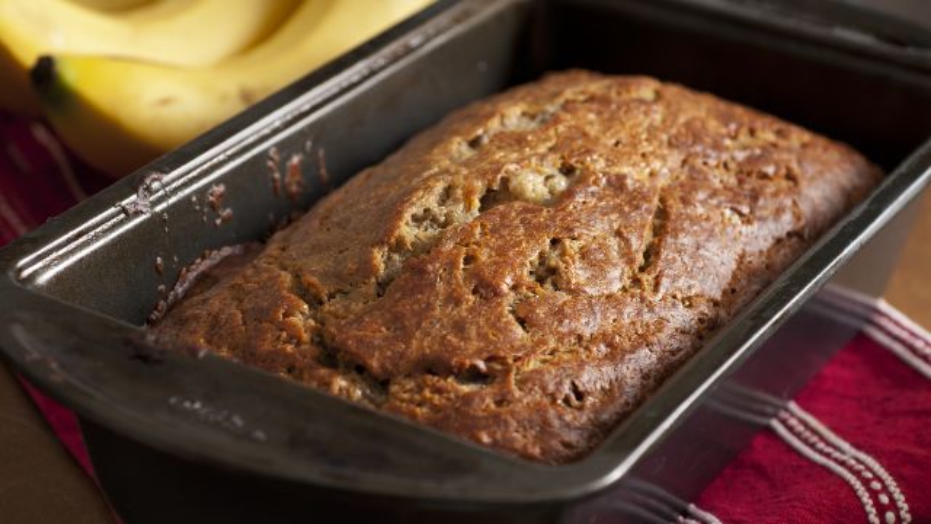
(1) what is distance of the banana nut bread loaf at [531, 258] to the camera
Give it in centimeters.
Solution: About 46.4 cm.
